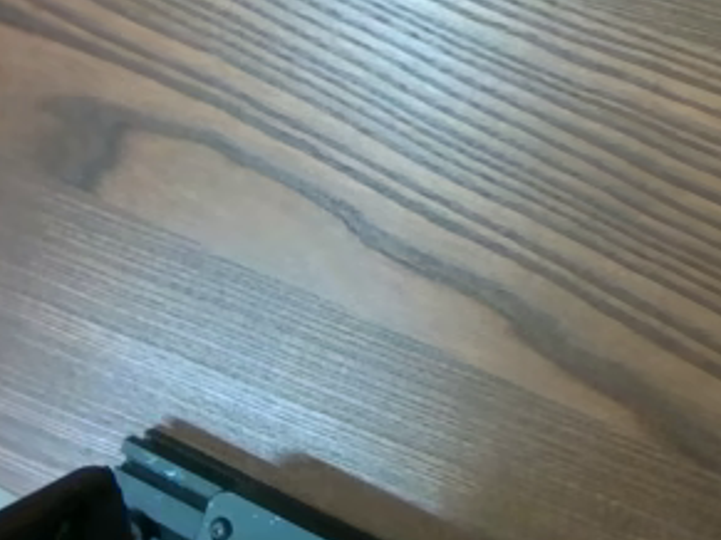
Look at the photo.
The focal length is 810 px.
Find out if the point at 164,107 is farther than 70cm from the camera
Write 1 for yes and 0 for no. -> 0
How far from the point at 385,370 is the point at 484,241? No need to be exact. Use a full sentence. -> The 3D distance between the point at 484,241 and the point at 385,370 comes to 7cm.
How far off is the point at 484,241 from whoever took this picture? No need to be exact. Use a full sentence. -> The distance between the camera and the point at 484,241 comes out to 33cm.
